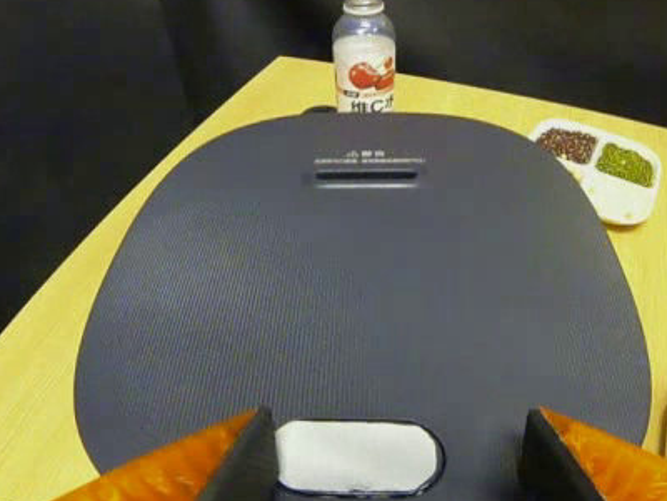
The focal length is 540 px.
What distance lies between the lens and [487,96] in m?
0.611

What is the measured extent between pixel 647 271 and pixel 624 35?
15.24 inches

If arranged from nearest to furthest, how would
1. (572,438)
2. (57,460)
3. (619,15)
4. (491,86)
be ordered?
(572,438)
(57,460)
(619,15)
(491,86)

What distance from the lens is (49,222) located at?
830 mm

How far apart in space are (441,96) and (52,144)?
2.014ft

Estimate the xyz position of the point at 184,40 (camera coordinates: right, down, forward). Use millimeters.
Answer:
(-273, -403, 836)

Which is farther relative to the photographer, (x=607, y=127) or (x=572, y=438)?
(x=607, y=127)

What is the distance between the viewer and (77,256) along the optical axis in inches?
18.83

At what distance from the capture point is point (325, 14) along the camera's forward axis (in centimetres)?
69.5

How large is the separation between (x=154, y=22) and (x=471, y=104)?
0.571 metres

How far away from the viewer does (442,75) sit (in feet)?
2.302

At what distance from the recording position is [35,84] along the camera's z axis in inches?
27.09

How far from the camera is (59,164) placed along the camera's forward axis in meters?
0.796

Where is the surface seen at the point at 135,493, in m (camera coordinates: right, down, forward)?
(-0.048, 0.065, 0.107)

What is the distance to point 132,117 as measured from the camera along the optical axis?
2.863ft

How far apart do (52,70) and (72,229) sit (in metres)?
0.321

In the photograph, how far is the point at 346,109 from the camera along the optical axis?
0.500 m

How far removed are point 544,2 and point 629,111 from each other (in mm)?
214

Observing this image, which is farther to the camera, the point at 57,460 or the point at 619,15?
the point at 619,15

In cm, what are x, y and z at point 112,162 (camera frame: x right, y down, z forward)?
(-40.2, -16.8, 88.6)

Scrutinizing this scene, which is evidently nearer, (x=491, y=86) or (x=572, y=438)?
(x=572, y=438)

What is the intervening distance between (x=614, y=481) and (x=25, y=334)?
1.510ft

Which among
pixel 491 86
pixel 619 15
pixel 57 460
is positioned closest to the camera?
pixel 57 460
